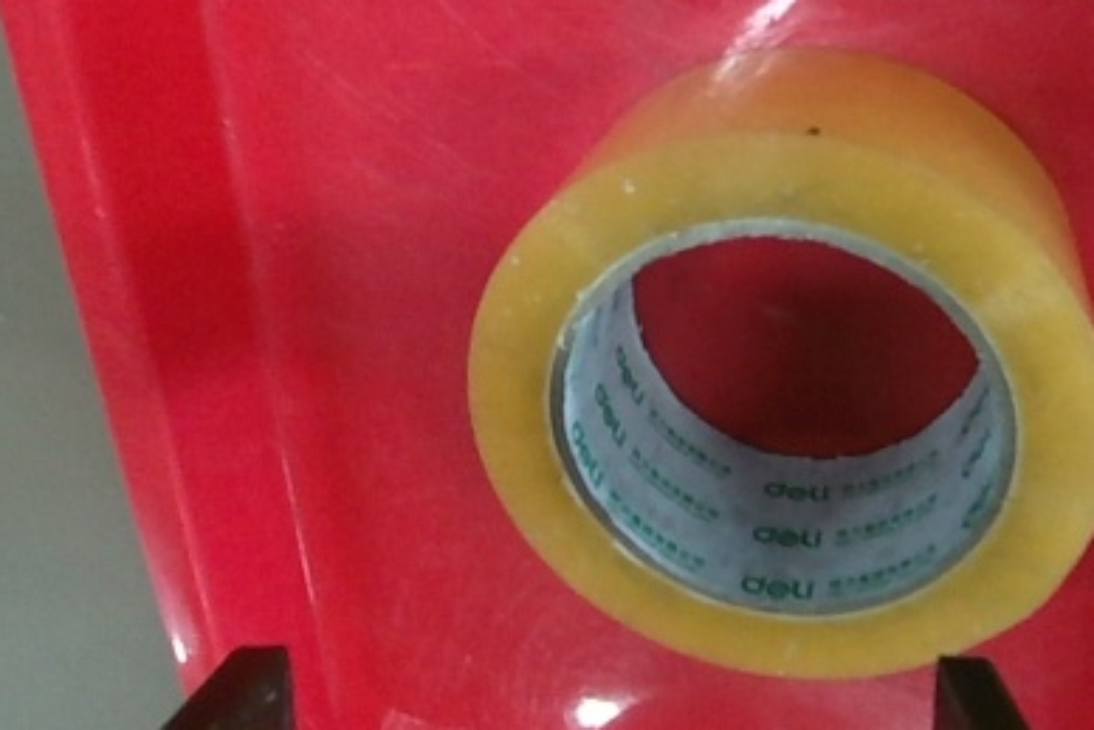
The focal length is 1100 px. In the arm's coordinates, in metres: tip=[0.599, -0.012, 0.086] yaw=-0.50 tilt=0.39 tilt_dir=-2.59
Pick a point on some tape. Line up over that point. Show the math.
Tape: pixel (754, 559)
Going straight down, the gripper lands at: (721, 381)
Error right in the picture ~ 0.013 m
Error up in the picture ~ -0.019 m
Picture right, in the arm's axes = (cos(yaw), sin(yaw)) = (cos(-0.50), sin(-0.50)) = (0.878, -0.479)
Picture up, in the arm's axes = (-sin(yaw), cos(yaw)) = (0.479, 0.878)
Move = error right * picture right + error up * picture up = 0.013 * (0.878, -0.479) + (-0.019) * (0.479, 0.878) = (0.002, -0.023) m
Target = tip + move = (0.599, -0.012) + (0.002, -0.023) = (0.601, -0.035) m
Length of the move = sqrt(0.002**2 + (-0.023)**2) = 0.023 m
Already lined up (within 0.02 m)? 0.023 >= 0.02, so no
